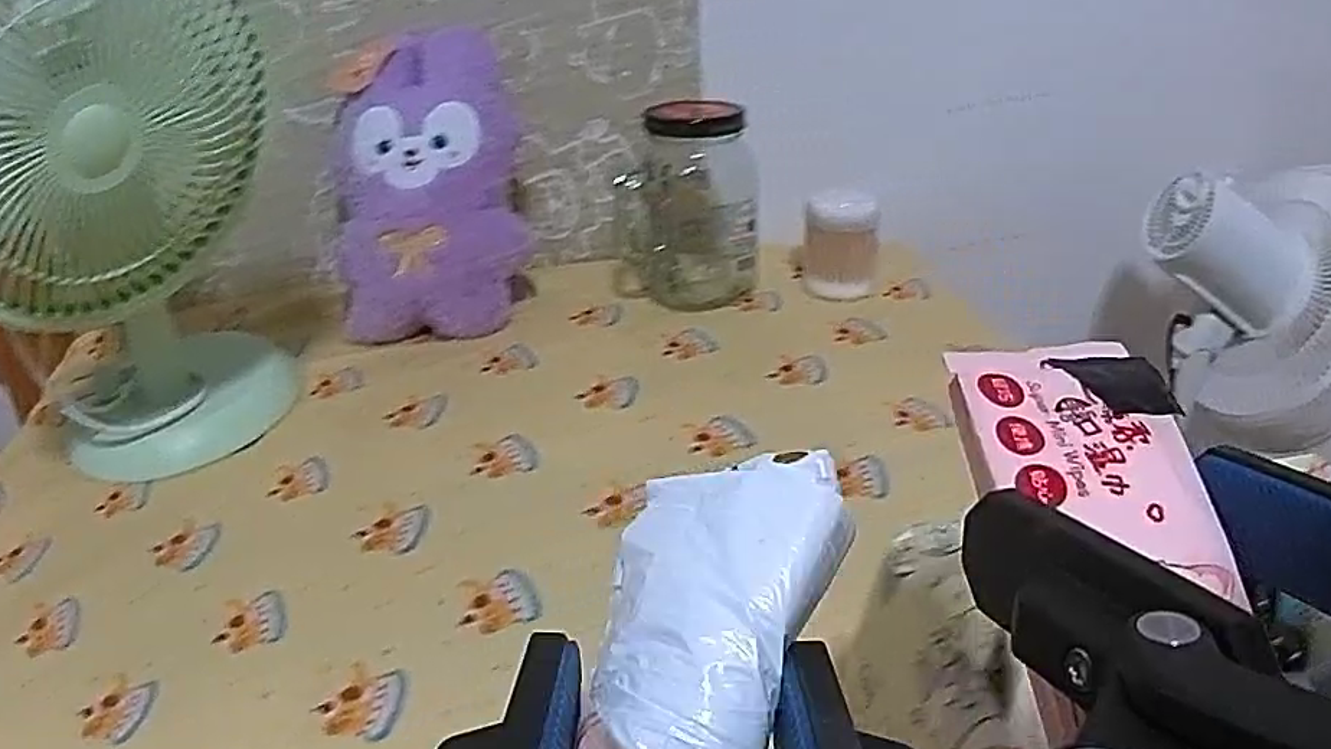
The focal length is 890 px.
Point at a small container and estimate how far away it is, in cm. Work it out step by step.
Location: (686, 206)
Endpoints: (684, 101), (689, 310)
Apparent size = sqrt((689 - 684)^2 + (310 - 101)^2) = 209 px
Real size: about 14.9 cm
Depth = focal length * real size / apparent size = 890 * 14.9 / 209 = 63.4 cm
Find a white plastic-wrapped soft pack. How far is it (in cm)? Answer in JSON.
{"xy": [726, 558], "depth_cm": 12.1}
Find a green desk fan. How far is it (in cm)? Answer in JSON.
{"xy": [78, 102], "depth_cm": 32.8}
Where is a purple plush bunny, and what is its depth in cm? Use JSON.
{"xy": [429, 247], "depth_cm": 57.6}
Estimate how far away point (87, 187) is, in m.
0.346
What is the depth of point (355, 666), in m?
0.347
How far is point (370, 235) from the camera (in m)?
0.576
